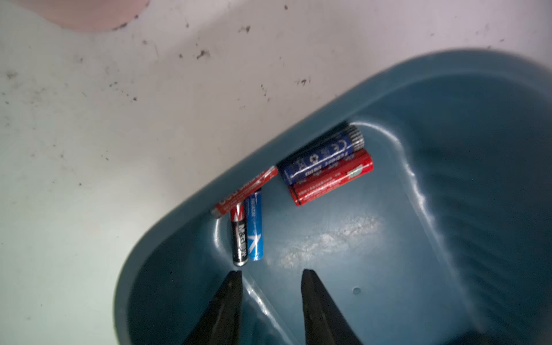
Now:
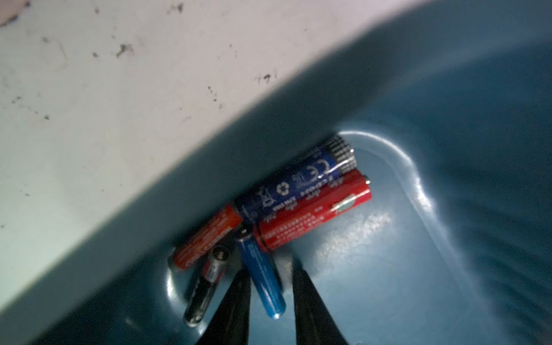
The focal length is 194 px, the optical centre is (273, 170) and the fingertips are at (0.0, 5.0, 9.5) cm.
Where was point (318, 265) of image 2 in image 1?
[330, 222]
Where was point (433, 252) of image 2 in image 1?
[413, 215]
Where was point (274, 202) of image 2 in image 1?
[307, 168]
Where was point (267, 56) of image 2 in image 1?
[305, 67]
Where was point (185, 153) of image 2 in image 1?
[238, 132]
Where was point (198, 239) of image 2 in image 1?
[242, 190]
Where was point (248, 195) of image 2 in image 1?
[289, 163]
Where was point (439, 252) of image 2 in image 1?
[416, 215]
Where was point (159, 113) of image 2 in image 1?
[223, 101]
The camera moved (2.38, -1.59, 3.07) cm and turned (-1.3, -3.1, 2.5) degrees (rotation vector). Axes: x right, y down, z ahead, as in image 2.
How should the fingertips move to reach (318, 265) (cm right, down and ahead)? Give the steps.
Same point in image 1: (330, 222)
Lens distortion: small
Without the rotation = (330, 222) rotated by (1.3, 3.1, -2.5) degrees = (343, 215)
Shift in y = 215 - 265 = -50 px
Pixels from centre = 215 - 170 = 45 px
Depth = (focal length * move down - pixels from centre * move ahead) / shift = (194 * (-1.59) - 45 * 3.07) / (-50) = (-308.46 - 138.15) / (-50) = -446.61 / (-50) = 8.9 cm
Right of the camera ~ 2.1 cm
Down from the camera ~ 4.1 cm
From the fingertips = (right, down, depth) - fingertips = (2.1, 4.1, 8.9) - (0.0, 5.0, 9.5) = (2.1, -0.9, -0.6) cm
Between the fingers? maybe
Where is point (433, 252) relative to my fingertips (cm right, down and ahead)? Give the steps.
Same point in image 1: (413, 215)
Lens distortion: small
Without the rotation = (413, 215) rotated by (1.3, 3.1, -2.5) degrees = (431, 206)
Shift in y = 206 - 252 = -46 px
Pixels from centre = 206 - 170 = 36 px
Depth = (focal length * move down - pixels from centre * move ahead) / shift = (194 * (-1.59) - 36 * 3.07) / (-46) = (-308.46 - 110.52) / (-46) = -418.98 / (-46) = 9.1 cm
Right of the camera ~ 7.5 cm
Down from the camera ~ 3.6 cm
From the fingertips = (right, down, depth) - fingertips = (7.5, 3.6, 9.1) - (0.0, 5.0, 9.5) = (7.5, -1.4, -0.4) cm
Between the fingers? no
